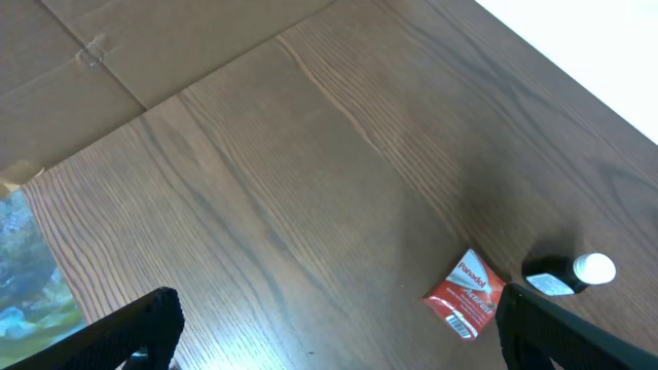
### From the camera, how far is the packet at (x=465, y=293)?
15.7 inches

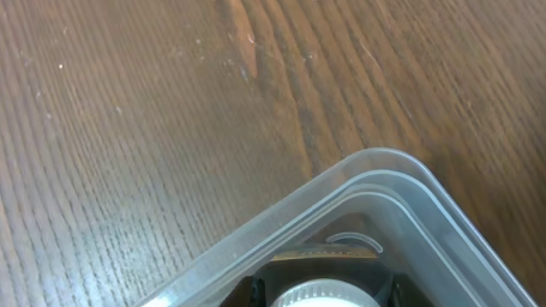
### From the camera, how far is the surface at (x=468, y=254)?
8.1 inches

